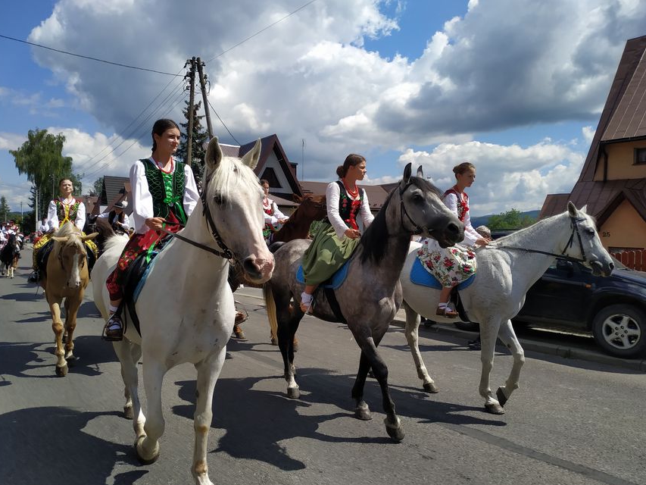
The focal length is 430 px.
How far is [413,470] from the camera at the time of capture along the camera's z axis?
345 cm

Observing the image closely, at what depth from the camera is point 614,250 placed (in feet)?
58.7

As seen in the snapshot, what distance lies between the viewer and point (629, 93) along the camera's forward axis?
19358 mm

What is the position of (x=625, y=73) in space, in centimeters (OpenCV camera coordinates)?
(1478, -826, 2102)

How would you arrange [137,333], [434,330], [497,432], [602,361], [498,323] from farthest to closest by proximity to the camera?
[434,330] → [602,361] → [498,323] → [497,432] → [137,333]

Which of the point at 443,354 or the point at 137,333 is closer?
the point at 137,333

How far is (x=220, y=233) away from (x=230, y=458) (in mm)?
2089

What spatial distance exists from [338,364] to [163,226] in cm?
420

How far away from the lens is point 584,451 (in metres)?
3.88

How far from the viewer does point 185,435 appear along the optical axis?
392 cm

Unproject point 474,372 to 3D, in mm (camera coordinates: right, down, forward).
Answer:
(2280, 1956, 6470)

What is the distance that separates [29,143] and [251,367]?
67610 millimetres

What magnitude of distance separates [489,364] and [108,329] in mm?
4021

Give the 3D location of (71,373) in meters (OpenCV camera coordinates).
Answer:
(-3.35, 1.74, 5.69)

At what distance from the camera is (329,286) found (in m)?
4.71

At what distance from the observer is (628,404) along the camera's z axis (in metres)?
5.19

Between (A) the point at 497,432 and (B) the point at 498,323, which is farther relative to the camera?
(B) the point at 498,323

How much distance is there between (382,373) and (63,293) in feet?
16.7

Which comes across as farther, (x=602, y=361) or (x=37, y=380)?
(x=602, y=361)

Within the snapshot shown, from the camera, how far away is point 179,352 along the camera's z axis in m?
2.91

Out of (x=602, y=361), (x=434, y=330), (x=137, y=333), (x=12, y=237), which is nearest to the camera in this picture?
(x=137, y=333)

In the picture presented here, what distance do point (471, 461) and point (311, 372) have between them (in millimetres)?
2958

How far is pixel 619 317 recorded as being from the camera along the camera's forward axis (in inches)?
299
